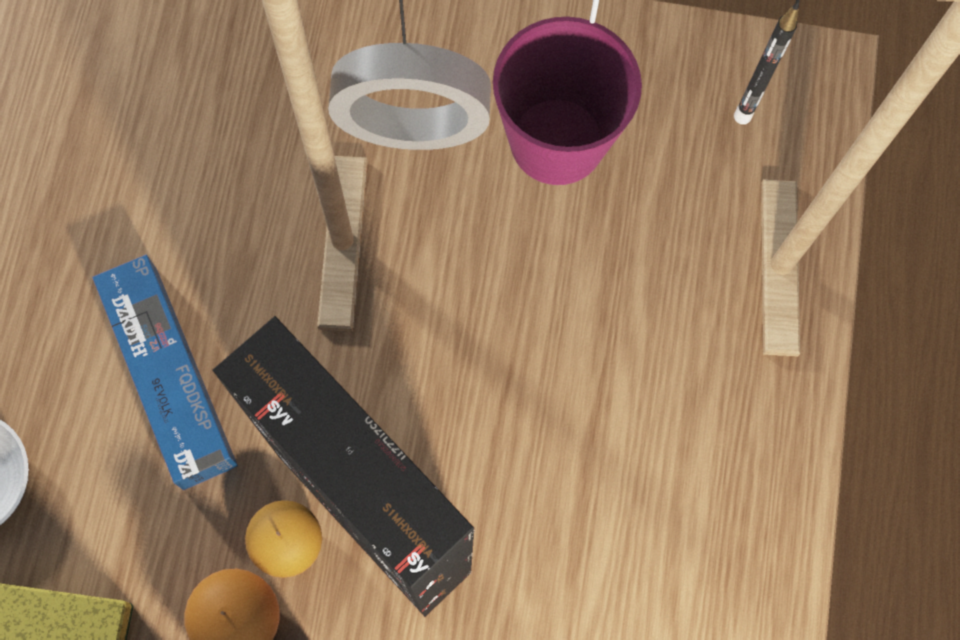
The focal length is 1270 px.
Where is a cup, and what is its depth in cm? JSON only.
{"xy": [565, 96], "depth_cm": 79.5}
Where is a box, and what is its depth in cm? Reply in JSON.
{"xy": [350, 465], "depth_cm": 76.7}
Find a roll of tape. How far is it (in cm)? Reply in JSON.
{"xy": [415, 75], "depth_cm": 76.1}
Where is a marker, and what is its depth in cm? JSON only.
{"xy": [767, 65], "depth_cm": 75.8}
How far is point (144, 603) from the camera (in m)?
1.030
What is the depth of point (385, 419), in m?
1.076
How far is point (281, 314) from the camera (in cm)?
110.1
